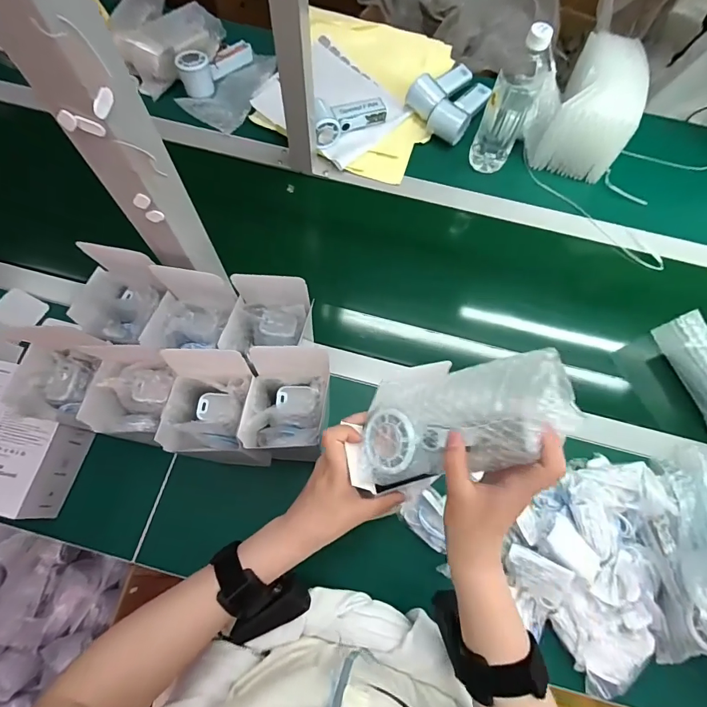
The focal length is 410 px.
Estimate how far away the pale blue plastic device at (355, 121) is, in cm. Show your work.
Endpoints: (314, 121), (385, 121)
True span ≈ 12.4 cm
Span in pixels = 385 - 314 = 71 px
Distance from the camera = focal length · true span / span in pixels = 410 · 12.4 / 71 = 71.6 cm
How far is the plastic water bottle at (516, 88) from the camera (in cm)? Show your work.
Endpoints: (553, 29), (471, 167)
True span ≈ 25.6 cm
Span in pixels = √((553 - 471)² + (167 - 29)²) = 161 px
Distance from the camera = focal length · true span / span in pixels = 410 · 25.6 / 161 = 65.2 cm
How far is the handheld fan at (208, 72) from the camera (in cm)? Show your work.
Endpoints: (177, 72), (253, 58)
True span ≈ 14.2 cm
Span in pixels = √((253 - 177)² + (72 - 58)²) = 77 px
Distance from the camera = focal length · true span / span in pixels = 410 · 14.2 / 77 = 75.6 cm
